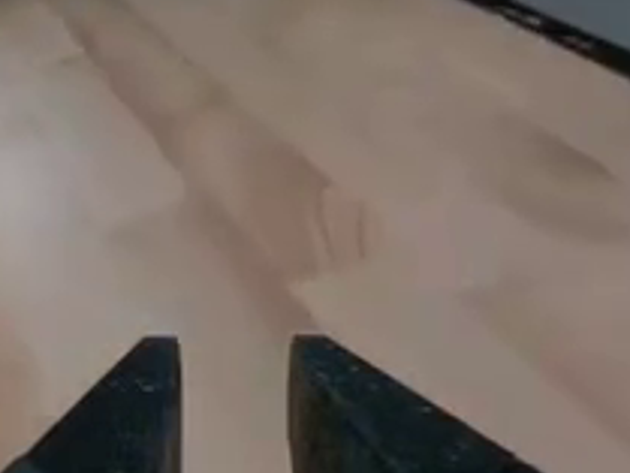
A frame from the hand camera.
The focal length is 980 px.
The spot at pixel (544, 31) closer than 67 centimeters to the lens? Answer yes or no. yes
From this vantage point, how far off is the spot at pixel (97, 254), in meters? ~0.383 meters
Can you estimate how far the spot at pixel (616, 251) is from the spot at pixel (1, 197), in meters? ~0.255 meters
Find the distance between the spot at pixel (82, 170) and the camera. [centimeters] ~44.3 centimeters
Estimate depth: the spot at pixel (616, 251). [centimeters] ~35.8 centimeters
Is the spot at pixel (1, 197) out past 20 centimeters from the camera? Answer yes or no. yes
